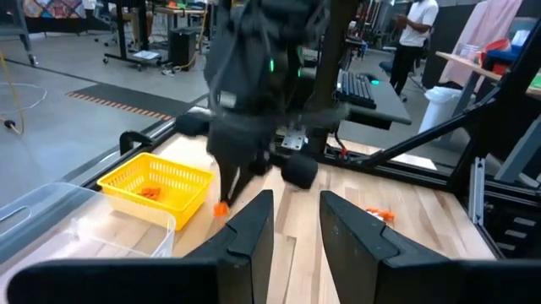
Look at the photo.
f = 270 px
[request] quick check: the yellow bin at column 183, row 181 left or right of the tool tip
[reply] Left
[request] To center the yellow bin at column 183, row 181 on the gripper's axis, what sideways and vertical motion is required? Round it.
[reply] Left: 0.18 m / down: 0.16 m
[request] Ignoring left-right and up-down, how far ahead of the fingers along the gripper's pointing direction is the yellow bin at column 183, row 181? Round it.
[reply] Around 0.36 m
